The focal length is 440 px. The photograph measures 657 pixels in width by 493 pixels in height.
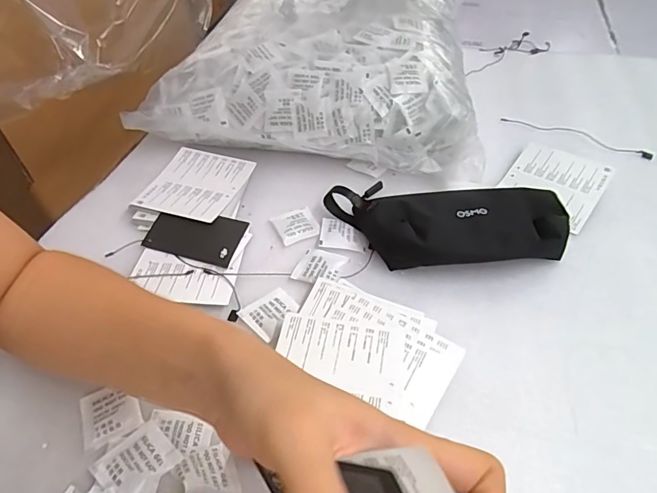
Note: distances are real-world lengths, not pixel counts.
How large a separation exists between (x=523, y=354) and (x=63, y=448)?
1.073ft

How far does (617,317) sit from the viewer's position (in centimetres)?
36.0

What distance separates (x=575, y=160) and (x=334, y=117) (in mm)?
264

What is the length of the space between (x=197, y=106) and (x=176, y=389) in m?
0.350

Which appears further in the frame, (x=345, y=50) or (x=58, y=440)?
(x=345, y=50)

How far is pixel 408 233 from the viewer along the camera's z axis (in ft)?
1.222

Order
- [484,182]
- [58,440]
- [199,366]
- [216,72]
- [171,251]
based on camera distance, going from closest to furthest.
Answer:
1. [199,366]
2. [58,440]
3. [171,251]
4. [484,182]
5. [216,72]

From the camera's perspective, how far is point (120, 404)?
0.992ft

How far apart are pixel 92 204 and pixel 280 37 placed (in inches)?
10.75

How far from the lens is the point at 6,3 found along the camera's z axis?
0.458 metres

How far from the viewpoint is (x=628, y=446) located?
0.946 ft

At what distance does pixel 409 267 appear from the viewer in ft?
1.265

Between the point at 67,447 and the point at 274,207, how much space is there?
26.0cm

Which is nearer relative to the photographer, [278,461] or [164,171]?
[278,461]

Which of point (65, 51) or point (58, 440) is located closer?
point (58, 440)

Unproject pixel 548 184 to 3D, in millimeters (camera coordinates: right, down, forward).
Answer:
(233, -66, 470)

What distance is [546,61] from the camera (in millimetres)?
692

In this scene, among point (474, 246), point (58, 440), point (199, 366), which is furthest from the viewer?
point (474, 246)

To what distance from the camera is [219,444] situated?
288 mm

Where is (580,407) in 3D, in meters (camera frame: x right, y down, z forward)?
(0.175, 0.112, 0.308)

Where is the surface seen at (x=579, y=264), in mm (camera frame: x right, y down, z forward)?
(226, 17, 399)

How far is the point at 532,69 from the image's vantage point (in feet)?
2.239

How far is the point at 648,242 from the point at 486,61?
1.347 feet
